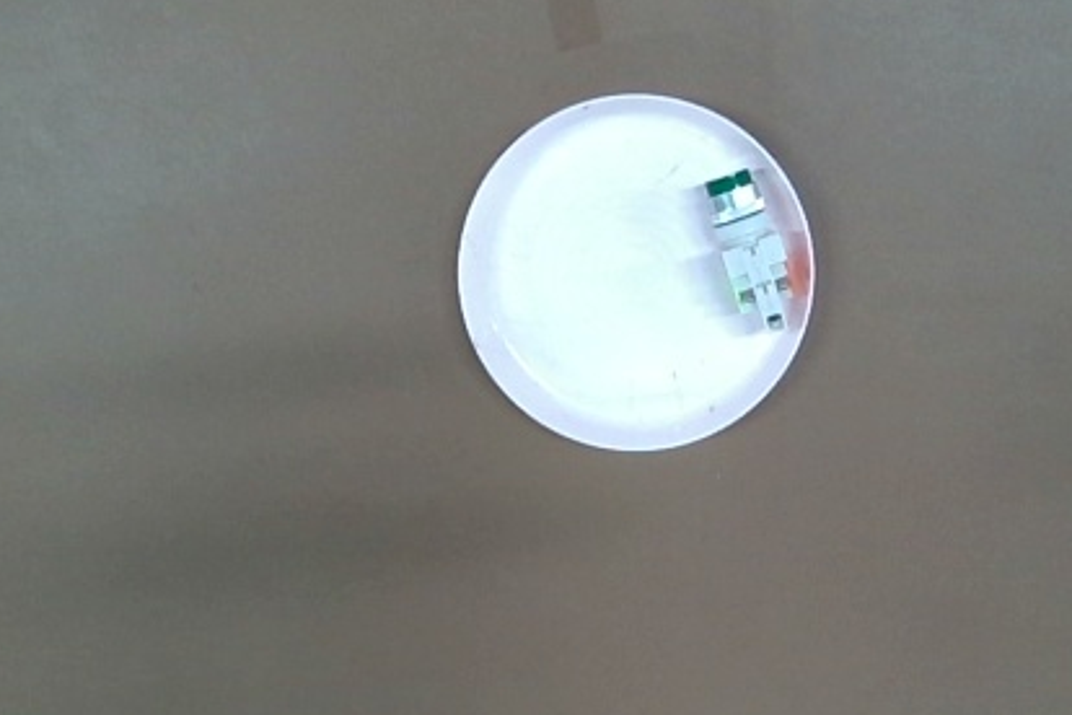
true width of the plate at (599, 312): 19 cm.
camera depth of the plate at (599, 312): 54 cm.
